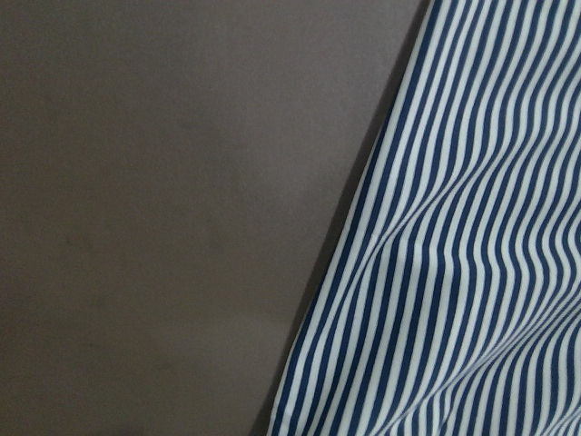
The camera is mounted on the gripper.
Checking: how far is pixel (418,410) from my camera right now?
around 183 mm

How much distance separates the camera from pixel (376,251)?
around 175 mm

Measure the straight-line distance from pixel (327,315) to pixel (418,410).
around 60 mm

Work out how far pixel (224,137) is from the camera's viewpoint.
around 163 mm

